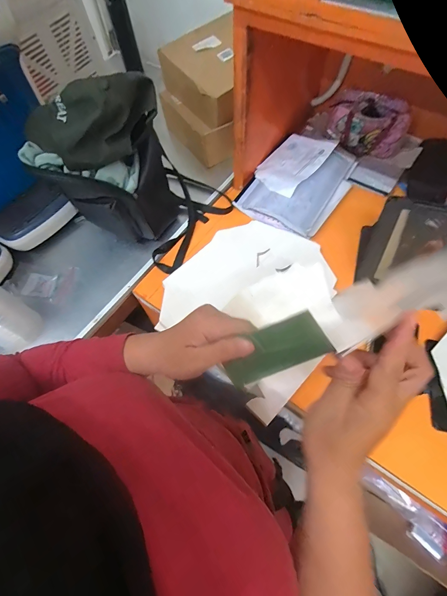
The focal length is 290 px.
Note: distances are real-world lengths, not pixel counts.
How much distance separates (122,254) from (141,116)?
299 mm

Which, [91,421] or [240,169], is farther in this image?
[240,169]

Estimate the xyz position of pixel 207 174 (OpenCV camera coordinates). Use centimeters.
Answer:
(-4.4, -34.5, 80.2)

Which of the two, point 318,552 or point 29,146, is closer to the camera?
point 318,552

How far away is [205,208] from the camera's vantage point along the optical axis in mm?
717

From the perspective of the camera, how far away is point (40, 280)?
26.01 inches

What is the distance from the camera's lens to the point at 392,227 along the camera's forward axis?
56.5cm

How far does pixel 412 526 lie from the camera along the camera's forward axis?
782 mm

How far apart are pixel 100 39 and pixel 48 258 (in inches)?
33.97

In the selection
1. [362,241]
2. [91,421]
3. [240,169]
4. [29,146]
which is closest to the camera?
[91,421]

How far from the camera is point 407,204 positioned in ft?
1.780

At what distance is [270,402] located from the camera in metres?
0.500

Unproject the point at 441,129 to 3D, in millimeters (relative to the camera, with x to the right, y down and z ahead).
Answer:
(541, -418, 715)

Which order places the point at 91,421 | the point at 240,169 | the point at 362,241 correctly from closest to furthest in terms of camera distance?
the point at 91,421 < the point at 362,241 < the point at 240,169

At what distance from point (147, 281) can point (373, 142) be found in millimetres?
664

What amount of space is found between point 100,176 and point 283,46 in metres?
0.520

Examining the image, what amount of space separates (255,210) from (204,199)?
0.445 feet

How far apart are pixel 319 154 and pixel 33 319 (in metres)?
0.752

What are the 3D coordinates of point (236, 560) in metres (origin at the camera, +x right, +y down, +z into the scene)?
(0.009, 0.174, 0.192)

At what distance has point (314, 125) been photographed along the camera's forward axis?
820mm

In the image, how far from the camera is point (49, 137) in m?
0.515

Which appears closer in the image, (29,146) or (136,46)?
(29,146)

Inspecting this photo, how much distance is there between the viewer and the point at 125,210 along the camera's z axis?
1.998 ft
